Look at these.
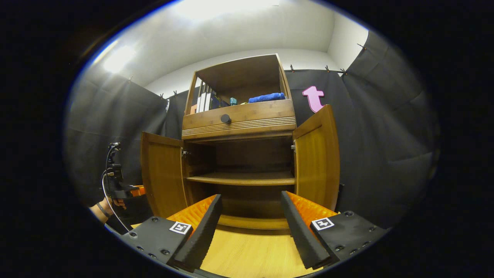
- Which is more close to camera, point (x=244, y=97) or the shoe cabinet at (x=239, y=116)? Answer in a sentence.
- When point (x=244, y=97) and the shoe cabinet at (x=239, y=116) are compared by distance to the camera, the closer is the shoe cabinet at (x=239, y=116).
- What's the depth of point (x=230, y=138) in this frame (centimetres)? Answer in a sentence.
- The distance from the camera to point (x=230, y=138) comes out to 56.0 centimetres.
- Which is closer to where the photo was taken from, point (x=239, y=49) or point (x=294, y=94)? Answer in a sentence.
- Between point (x=239, y=49) and point (x=294, y=94), the one closer to the camera is point (x=294, y=94).
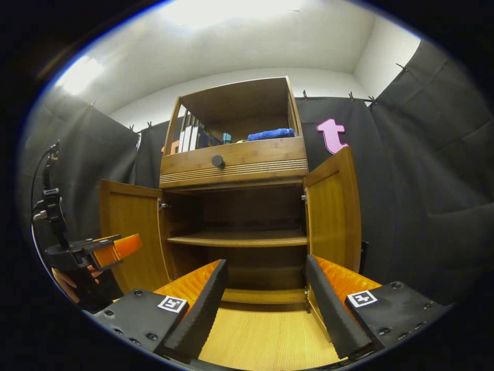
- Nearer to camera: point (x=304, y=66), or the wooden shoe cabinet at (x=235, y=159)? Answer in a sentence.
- Looking at point (x=304, y=66) and the wooden shoe cabinet at (x=235, y=159), what sits nearer the lens is the wooden shoe cabinet at (x=235, y=159).
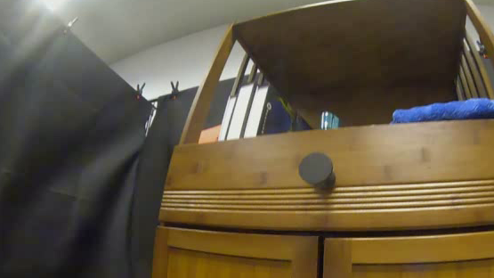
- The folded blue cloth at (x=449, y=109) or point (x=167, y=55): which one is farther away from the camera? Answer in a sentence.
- In terms of distance to the camera, between the folded blue cloth at (x=449, y=109) and point (x=167, y=55) the larger belongs to point (x=167, y=55).
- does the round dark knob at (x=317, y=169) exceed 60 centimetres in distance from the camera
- no
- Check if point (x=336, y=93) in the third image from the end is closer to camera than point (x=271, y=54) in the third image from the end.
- no
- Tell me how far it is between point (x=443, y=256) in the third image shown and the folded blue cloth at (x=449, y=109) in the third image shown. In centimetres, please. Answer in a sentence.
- Taking depth into account, point (x=443, y=256) in the third image shown and the folded blue cloth at (x=449, y=109) in the third image shown are 25.1 centimetres apart.
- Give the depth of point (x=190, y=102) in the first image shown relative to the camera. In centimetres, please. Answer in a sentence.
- The distance from the camera to point (x=190, y=102) in the first image shown is 73.5 centimetres.
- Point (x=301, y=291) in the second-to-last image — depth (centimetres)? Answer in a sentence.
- Measured from the camera, point (x=301, y=291) in the second-to-last image is 56.9 centimetres away.
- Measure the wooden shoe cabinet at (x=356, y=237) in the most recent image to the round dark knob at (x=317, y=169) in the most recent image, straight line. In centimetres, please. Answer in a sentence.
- The wooden shoe cabinet at (x=356, y=237) in the most recent image and the round dark knob at (x=317, y=169) in the most recent image sit about 10.6 centimetres from each other.
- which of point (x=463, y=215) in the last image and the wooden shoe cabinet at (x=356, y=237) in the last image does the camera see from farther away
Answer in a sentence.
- Of point (x=463, y=215) in the last image and the wooden shoe cabinet at (x=356, y=237) in the last image, the camera is farther from the wooden shoe cabinet at (x=356, y=237) in the last image.
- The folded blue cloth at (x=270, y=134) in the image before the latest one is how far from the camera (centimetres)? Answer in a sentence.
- From where the picture was taken, the folded blue cloth at (x=270, y=134) in the image before the latest one is about 59.8 centimetres away.
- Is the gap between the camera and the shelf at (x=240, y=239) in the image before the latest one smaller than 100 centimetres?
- yes
